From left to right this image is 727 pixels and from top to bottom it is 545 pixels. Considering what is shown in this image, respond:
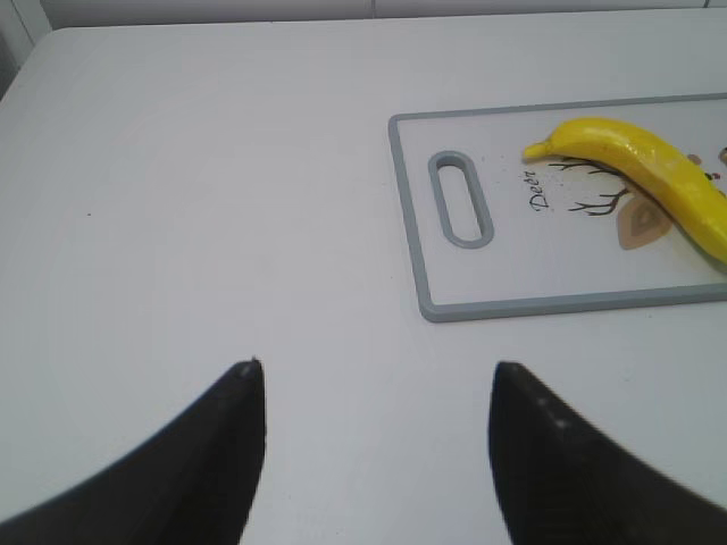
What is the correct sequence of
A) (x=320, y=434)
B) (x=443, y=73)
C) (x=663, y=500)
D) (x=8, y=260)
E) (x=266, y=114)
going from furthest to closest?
(x=443, y=73)
(x=266, y=114)
(x=8, y=260)
(x=320, y=434)
(x=663, y=500)

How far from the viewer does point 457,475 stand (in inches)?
12.92

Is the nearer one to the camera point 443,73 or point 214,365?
point 214,365

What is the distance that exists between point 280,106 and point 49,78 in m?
0.251

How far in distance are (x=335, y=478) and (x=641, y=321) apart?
0.235 metres

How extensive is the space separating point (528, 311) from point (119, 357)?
28.4 centimetres

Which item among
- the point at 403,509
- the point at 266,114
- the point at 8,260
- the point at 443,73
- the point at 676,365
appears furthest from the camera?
the point at 443,73

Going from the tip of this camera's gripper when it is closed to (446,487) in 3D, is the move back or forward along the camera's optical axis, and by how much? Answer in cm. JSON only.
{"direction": "forward", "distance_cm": 20.3}

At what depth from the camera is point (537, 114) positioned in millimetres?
530

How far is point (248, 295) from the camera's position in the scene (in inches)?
16.12

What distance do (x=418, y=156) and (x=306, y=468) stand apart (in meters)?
0.283

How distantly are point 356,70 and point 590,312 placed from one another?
34.7 centimetres

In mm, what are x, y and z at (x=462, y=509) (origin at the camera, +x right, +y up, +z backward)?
(54, -142, -316)

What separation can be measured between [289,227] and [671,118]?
0.368 m

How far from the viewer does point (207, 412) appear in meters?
0.099

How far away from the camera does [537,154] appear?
481 millimetres

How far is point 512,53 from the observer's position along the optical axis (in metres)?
0.602

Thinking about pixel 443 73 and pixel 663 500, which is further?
pixel 443 73

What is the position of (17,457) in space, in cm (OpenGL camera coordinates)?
(-20.9, -12.0, -33.6)

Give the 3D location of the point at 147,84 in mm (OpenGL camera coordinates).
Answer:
(-226, 177, -578)

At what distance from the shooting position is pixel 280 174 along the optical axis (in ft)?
1.611

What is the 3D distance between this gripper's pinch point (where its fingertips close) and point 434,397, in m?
0.249

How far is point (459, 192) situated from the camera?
0.472m

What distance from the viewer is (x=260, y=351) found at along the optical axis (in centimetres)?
38.0

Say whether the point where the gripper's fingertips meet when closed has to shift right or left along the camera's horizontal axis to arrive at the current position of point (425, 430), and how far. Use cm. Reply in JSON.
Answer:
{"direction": "right", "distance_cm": 3.4}

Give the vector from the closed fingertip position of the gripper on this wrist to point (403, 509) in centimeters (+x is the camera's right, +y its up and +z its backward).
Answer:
(1.9, -11.0, -19.6)
